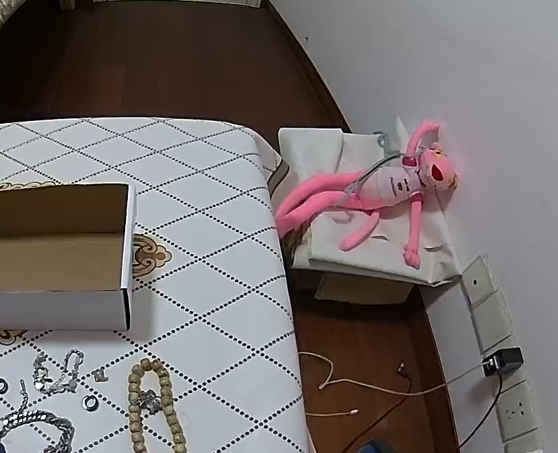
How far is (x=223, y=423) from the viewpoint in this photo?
31.4cm

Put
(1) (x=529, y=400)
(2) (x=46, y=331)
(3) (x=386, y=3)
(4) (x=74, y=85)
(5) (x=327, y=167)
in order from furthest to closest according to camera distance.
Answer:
1. (4) (x=74, y=85)
2. (3) (x=386, y=3)
3. (5) (x=327, y=167)
4. (1) (x=529, y=400)
5. (2) (x=46, y=331)

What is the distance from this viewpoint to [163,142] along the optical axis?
0.526 metres

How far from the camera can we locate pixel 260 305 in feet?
1.307

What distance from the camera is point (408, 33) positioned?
97.4cm

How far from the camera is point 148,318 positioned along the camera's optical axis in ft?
1.177

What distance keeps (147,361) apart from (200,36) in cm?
180.2

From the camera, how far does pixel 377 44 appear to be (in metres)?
1.136

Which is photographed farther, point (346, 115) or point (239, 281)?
point (346, 115)

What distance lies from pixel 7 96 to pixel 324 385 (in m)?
1.415

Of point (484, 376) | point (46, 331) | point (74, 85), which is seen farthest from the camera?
point (74, 85)

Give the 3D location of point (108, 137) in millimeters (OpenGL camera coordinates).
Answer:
(-217, 126, -511)

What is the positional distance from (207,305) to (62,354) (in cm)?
14.3

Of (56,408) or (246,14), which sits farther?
(246,14)

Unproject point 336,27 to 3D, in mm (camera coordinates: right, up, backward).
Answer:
(243, 731, -1391)

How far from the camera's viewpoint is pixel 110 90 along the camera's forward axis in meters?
1.355

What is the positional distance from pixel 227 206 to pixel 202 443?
266 millimetres

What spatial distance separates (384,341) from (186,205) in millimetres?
659

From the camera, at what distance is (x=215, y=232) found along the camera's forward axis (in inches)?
17.52

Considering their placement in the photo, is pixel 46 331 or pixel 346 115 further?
pixel 346 115

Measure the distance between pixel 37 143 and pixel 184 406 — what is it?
0.396 metres

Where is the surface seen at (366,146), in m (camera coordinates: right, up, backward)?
(0.226, 0.209, -1.032)

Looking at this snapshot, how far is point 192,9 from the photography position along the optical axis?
204.0 cm
